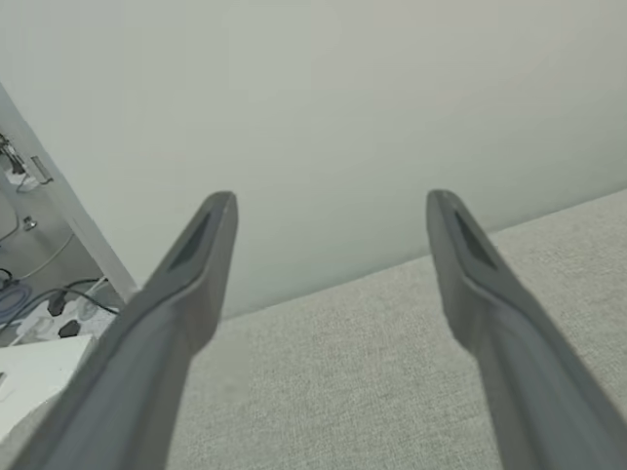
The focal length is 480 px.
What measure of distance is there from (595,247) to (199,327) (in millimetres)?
324

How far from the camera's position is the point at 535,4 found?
18.09 inches

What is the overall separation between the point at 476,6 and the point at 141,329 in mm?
491

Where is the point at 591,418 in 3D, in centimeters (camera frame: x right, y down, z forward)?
(3.3, 2.2, 6.0)

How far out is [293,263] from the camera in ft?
2.10

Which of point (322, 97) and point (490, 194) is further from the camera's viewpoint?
point (490, 194)

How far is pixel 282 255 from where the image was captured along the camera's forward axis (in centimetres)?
62.8

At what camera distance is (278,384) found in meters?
0.32

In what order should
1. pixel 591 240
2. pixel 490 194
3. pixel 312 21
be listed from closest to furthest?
1. pixel 591 240
2. pixel 312 21
3. pixel 490 194

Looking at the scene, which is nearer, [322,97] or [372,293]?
[372,293]

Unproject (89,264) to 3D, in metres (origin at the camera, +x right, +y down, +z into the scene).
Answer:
(-0.552, 0.072, 1.174)

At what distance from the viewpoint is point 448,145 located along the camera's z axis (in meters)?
0.55

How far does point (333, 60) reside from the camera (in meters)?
0.47

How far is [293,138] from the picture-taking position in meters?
0.52

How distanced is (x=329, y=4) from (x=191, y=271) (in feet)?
1.38

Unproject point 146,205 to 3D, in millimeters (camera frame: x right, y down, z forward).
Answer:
(-196, -35, 554)

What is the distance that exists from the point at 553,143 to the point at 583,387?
1.920 feet

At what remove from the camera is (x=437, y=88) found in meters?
0.51

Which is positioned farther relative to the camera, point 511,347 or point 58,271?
point 58,271

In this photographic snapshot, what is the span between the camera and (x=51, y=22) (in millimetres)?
414

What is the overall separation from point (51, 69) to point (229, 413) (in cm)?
36.3

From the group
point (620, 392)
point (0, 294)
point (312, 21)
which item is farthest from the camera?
point (0, 294)

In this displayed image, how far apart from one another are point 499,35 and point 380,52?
0.13 m
